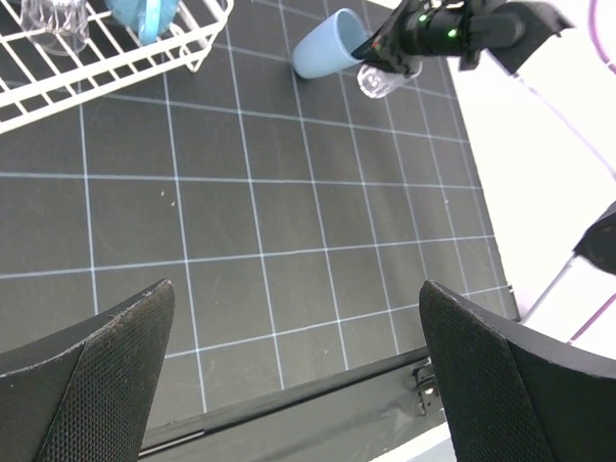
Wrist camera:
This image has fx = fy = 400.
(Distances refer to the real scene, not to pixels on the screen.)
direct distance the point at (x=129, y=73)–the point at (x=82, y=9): 111 mm
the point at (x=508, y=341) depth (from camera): 88 mm
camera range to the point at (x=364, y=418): 567 mm
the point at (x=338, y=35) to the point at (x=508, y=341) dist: 588 mm
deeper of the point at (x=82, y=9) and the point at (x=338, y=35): the point at (x=338, y=35)
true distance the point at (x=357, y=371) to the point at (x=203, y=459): 243 mm
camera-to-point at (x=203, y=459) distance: 442 mm
